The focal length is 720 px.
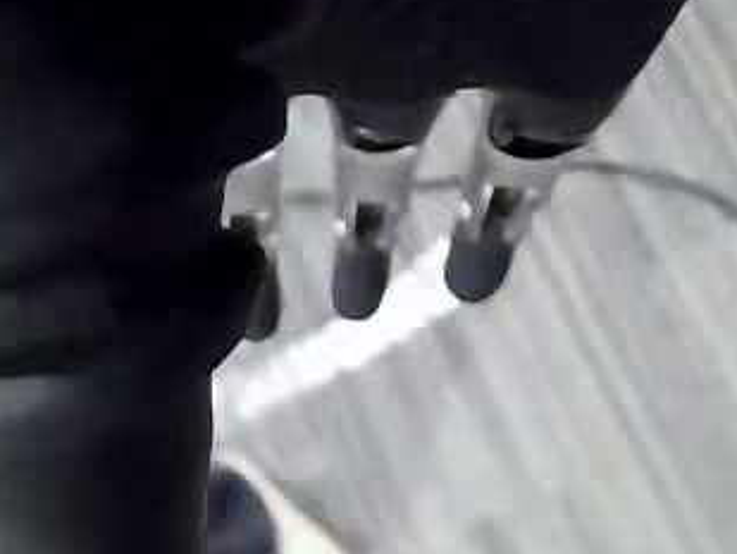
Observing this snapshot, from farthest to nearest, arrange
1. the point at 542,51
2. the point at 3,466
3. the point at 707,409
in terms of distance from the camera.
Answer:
the point at 707,409, the point at 542,51, the point at 3,466

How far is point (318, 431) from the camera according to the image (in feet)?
2.29

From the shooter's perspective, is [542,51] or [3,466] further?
[542,51]

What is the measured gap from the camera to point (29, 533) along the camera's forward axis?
0.07 metres

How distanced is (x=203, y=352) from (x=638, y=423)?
0.58 meters

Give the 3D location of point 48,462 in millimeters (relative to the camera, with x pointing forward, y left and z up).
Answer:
(63, 30, -17)

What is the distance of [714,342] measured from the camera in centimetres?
58.3

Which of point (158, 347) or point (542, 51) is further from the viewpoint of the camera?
point (542, 51)

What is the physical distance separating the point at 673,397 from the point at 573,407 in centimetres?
7.5

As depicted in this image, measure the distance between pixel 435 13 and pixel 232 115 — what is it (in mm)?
35

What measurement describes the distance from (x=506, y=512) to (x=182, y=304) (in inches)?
23.66

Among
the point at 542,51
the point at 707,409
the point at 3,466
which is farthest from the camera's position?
the point at 707,409

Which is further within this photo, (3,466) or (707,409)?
(707,409)

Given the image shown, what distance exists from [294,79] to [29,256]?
0.05 meters

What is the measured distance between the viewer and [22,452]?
0.06 m

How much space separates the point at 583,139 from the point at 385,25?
58mm

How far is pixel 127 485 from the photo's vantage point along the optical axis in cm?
6.8

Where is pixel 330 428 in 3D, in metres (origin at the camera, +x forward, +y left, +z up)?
(0.693, 0.037, -0.148)

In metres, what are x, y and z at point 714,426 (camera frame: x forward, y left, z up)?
(0.571, -0.265, -0.116)

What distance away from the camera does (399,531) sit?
0.65 meters

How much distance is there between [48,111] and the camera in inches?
2.00

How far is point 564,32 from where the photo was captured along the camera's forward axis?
0.310ft

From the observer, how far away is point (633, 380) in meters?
0.60
